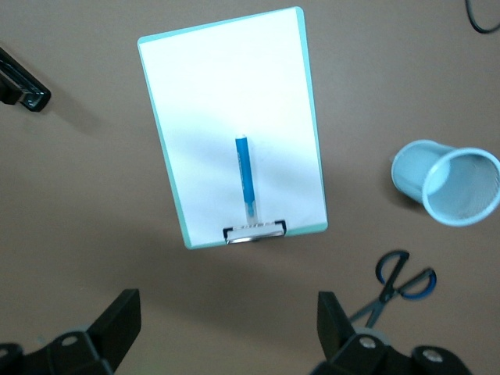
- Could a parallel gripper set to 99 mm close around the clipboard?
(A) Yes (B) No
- B
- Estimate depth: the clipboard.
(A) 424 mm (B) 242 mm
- A
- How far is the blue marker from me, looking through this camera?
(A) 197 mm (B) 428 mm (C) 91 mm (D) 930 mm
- B
